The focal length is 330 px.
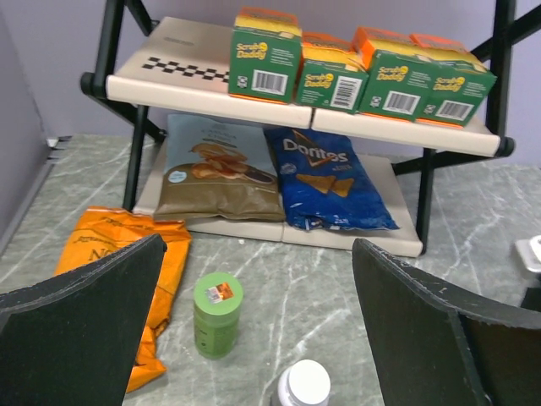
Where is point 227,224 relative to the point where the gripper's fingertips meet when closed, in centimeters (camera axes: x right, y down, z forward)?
(-5.8, 1.2, 35.8)

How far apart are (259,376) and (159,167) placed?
0.376m

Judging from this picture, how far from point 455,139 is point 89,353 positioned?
0.424 m

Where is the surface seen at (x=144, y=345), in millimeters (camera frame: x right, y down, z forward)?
(-139, 156, 366)

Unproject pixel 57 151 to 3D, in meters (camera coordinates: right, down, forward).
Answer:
(-0.401, -0.101, 0.619)

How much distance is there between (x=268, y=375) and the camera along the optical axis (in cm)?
38.2

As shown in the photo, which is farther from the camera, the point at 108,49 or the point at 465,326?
the point at 108,49

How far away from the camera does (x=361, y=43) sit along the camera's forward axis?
1.290ft

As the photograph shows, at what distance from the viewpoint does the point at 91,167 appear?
0.589 meters

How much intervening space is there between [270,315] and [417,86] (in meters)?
0.327

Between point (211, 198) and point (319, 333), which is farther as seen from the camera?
point (211, 198)

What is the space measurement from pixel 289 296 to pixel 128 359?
361 mm

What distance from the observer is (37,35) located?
518mm

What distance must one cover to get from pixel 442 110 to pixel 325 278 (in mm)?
273

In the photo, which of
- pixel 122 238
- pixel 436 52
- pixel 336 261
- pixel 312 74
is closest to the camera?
pixel 312 74

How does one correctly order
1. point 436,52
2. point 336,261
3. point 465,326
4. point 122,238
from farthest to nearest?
point 336,261 → point 122,238 → point 436,52 → point 465,326

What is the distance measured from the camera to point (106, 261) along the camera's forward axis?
107mm

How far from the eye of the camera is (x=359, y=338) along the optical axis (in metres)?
0.432

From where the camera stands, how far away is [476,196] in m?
0.704

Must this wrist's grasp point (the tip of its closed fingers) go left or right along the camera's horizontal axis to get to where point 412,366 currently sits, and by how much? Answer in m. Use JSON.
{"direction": "right", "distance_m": 0.044}

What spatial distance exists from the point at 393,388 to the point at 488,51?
0.504 meters

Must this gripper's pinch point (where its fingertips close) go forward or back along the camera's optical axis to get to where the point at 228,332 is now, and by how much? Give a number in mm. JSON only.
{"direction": "forward", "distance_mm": 200}

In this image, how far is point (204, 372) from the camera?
1.227ft

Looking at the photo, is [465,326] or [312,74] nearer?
[465,326]

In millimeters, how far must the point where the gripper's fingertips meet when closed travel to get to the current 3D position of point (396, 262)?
62

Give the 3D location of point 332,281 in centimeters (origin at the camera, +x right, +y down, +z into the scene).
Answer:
(9.4, 11.3, 49.1)

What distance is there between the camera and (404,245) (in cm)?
53.3
